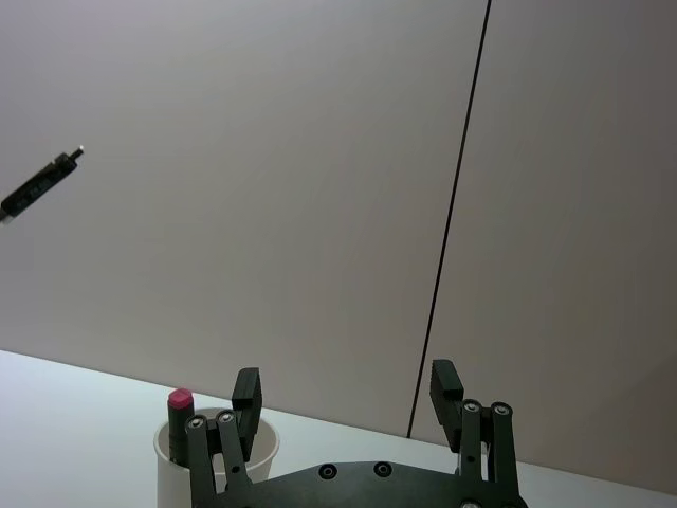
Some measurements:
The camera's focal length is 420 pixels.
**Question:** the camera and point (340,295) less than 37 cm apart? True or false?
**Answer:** false

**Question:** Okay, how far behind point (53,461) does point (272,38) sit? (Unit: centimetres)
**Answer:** ~10.7 cm

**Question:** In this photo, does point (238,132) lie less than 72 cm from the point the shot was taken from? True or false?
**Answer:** true

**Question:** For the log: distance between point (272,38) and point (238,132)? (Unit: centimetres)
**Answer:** ~12.1 cm

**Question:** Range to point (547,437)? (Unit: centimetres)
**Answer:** ~52.8 cm

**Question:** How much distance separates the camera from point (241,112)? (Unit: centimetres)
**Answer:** ~52.7 cm

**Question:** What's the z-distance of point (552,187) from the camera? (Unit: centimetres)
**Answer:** ~48.7 cm

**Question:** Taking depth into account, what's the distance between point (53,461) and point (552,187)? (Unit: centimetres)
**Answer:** ~60.6 cm

